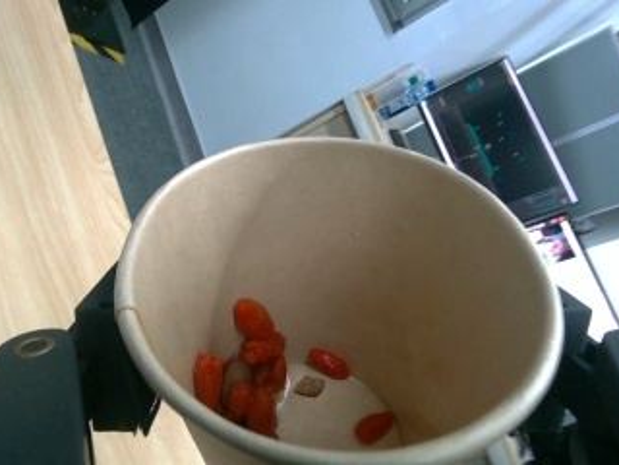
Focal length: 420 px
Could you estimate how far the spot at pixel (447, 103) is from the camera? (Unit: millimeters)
1744 mm
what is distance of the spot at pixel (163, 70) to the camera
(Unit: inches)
67.7 in
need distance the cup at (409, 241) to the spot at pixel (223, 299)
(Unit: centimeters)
5.3 cm
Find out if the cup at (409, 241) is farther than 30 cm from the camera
No
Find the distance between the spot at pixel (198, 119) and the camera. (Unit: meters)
1.679 m
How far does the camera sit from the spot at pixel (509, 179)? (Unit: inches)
66.3 in
